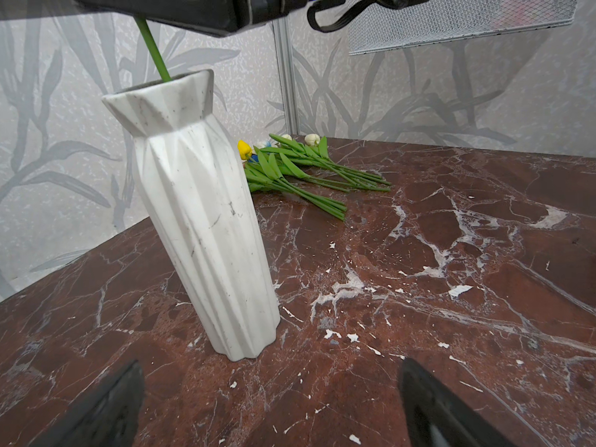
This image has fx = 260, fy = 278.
Measured across, the white faceted vase comes to 7.3 cm.
The z-distance from the camera to the white faceted vase is 16.3 cm.
The longest visible dimension of the white faceted vase is 23.6 cm.
